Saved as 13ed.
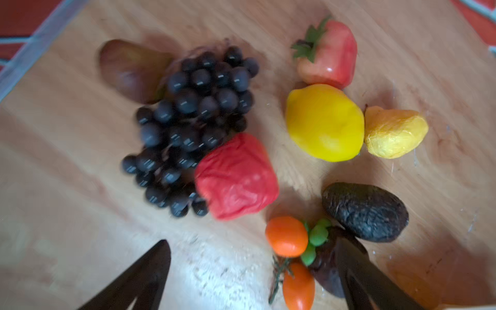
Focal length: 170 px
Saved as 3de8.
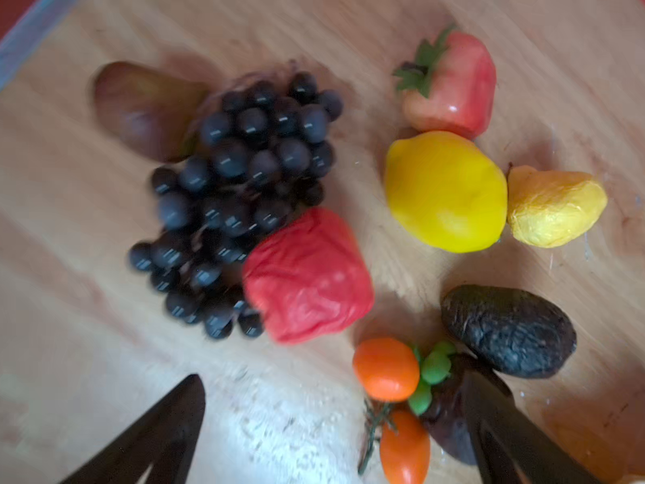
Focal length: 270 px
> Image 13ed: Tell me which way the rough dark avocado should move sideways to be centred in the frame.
Left
